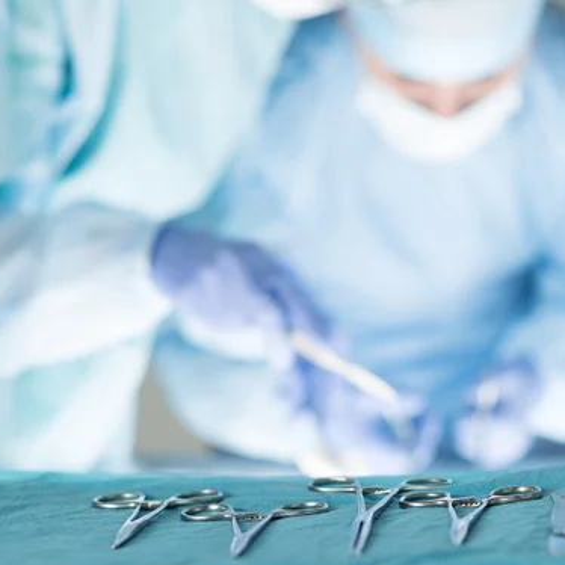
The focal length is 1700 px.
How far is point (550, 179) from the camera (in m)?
1.634
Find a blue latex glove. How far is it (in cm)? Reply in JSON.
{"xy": [231, 286], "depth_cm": 158.3}
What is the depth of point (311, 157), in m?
1.621
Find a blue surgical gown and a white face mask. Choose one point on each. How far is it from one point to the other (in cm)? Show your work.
Blue surgical gown: at (488, 254), depth ≈ 164.5 cm
White face mask: at (432, 126), depth ≈ 160.1 cm
Gap in the image plane ≈ 13.2 cm
Depth gap = 164.5 − 160.1 = 4.4 cm
Straight-line distance = √(gap in the image plane² + depth gap²) = √(13.2² + 4.4²) = 13.9 cm
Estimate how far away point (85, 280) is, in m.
1.560
